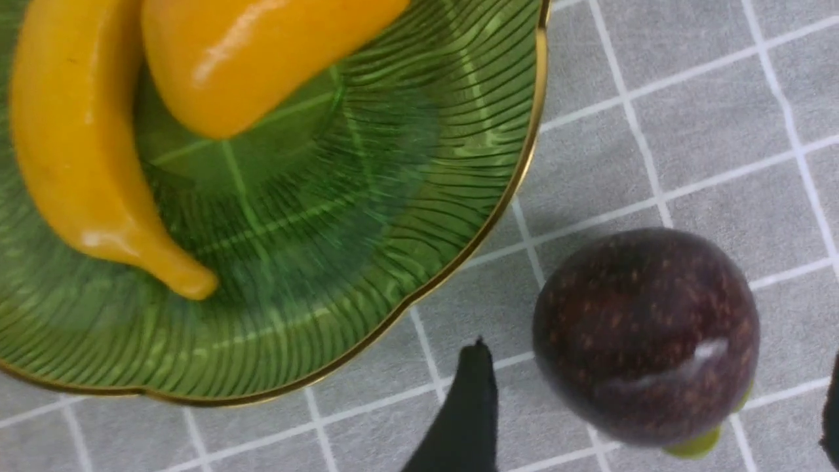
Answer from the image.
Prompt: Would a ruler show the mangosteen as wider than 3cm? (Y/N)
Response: Y

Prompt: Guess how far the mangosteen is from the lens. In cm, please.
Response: 15.5cm

